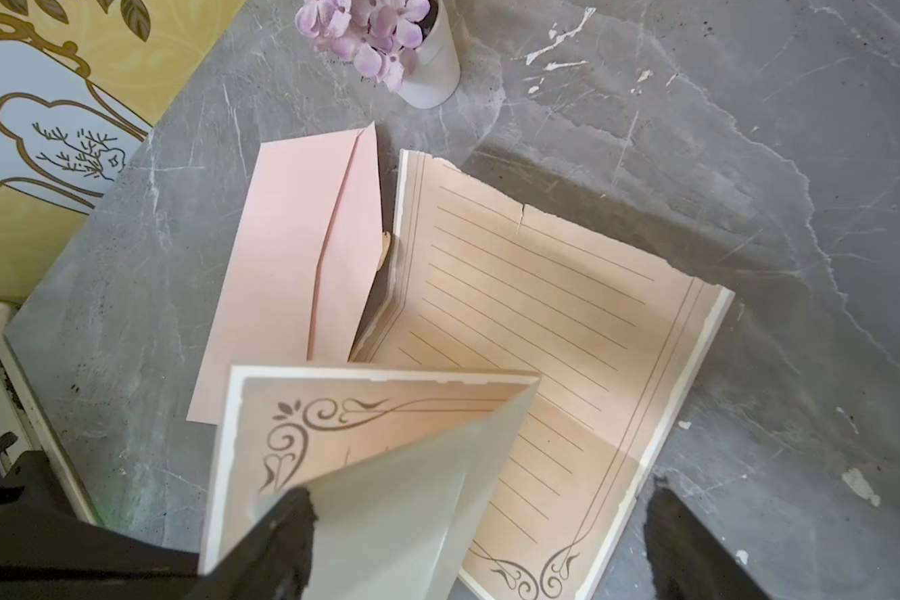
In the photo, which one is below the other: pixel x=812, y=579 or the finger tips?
pixel x=812, y=579
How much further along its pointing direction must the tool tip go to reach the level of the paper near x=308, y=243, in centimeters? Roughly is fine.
25 cm
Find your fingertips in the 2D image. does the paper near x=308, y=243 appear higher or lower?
higher
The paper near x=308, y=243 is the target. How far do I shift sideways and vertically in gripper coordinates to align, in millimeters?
125 mm left / 61 mm down
